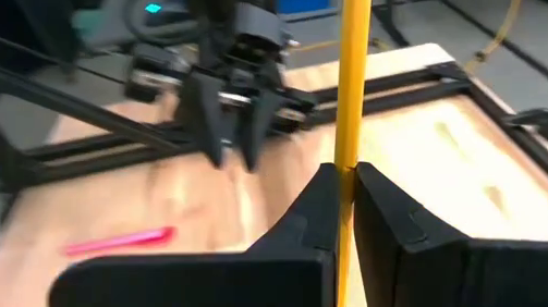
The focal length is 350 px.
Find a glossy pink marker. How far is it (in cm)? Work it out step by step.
Location: (158, 235)
Edges: (65, 253), (174, 232)
Size in pixels = √((174 − 65)² + (253 − 232)²) = 111 px
Physical size ≈ 13.3 cm
Distance from the camera = focal length × physical size ÷ size in pixels = 350 × 13.3 ÷ 111 = 41.9 cm
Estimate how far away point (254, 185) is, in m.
0.493
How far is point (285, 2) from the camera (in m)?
2.949
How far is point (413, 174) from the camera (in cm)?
48.6
